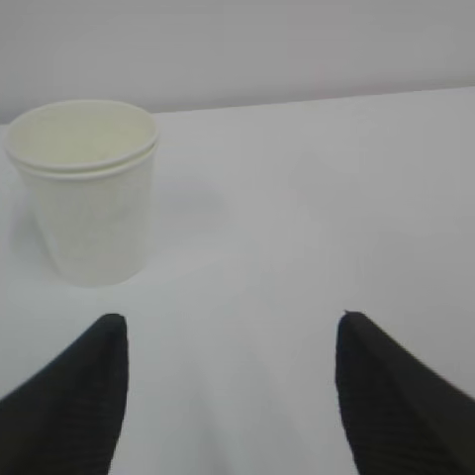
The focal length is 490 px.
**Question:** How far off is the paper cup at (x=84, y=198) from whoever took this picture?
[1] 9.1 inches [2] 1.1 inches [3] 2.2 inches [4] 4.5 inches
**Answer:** 1

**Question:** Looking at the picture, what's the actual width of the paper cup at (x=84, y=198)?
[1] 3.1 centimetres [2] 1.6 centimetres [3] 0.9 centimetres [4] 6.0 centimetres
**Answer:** 4

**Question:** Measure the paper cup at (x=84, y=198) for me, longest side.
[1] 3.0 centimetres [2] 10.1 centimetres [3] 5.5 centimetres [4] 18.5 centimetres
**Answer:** 2

